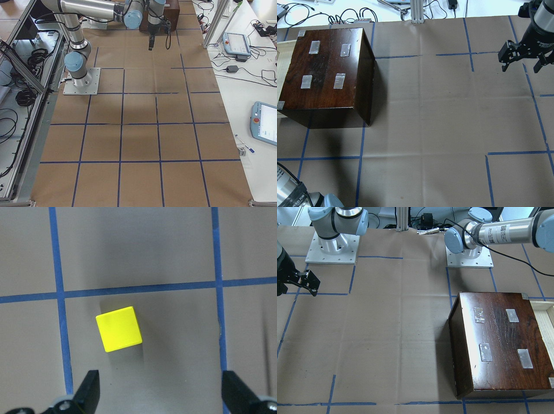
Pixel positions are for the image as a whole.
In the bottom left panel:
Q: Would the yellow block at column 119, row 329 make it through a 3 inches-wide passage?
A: Yes
